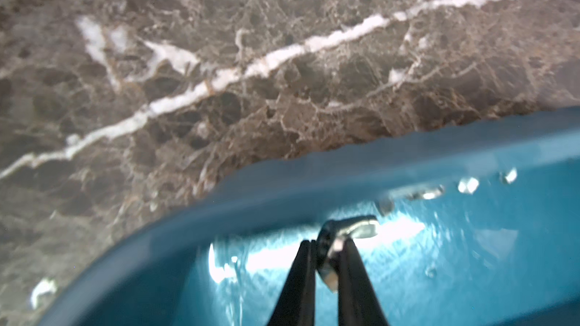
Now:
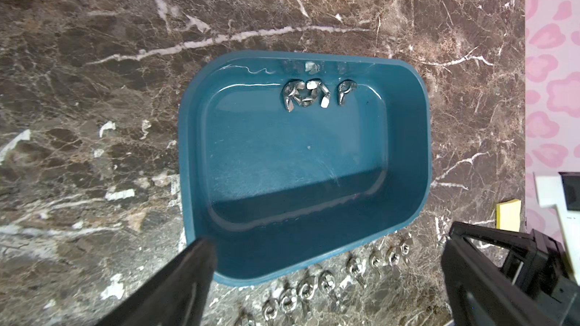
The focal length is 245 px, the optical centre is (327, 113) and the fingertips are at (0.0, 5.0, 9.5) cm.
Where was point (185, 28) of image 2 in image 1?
[148, 71]
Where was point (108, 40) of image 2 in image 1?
[6, 131]
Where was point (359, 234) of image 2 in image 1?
out of view
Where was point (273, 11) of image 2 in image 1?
out of view
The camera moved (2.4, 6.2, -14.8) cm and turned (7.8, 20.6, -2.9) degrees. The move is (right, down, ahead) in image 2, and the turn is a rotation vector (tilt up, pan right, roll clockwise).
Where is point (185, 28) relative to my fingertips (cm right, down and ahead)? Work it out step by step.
In image 1: (148, 71)
Lens distortion: small
Without the rotation = (148, 71) rotated by (-7.8, -20.6, 2.9) degrees = (-36, 78)
Disparity in x = -36 − 185 = -221 px
Pixels from centre = -36 − 327 = -363 px
Depth = (focal length × move right − pixels from centre × move ahead) / disparity = (245 × 2.4 − (-363) × (-14.8)) / (-221) = (588 − 5372.4) / (-221) = -4784.4 / (-221) = 21.6 cm
Right of the camera ≈ -12.5 cm
Down from the camera ≈ -7.1 cm
Offset = (right, down, depth) − fingertips = (-12.5, -7.1, 21.6) − (0.0, 5.0, 9.5) = (-12.5, -12.1, 12.1) cm
If I closed now, would that point be between the fingertips? no
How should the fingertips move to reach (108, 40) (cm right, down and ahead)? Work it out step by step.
In image 1: (6, 131)
Lens distortion: small
Without the rotation = (6, 131) rotated by (-7.8, -20.6, 2.9) degrees = (-512, 166)
Disparity in x = -512 − 108 = -620 px
Pixels from centre = -512 − 327 = -839 px
Depth = (focal length × move right − pixels from centre × move ahead) / disparity = (245 × 2.4 − (-839) × (-14.8)) / (-620) = (588 − 12417.2) / (-620) = -11829.2 / (-620) = 19.1 cm
Right of the camera ≈ -17.1 cm
Down from the camera ≈ -5.3 cm
Offset = (right, down, depth) − fingertips = (-17.1, -5.3, 19.1) − (0.0, 5.0, 9.5) = (-17.1, -10.3, 9.6) cm
If I closed now, would that point be between the fingertips? no
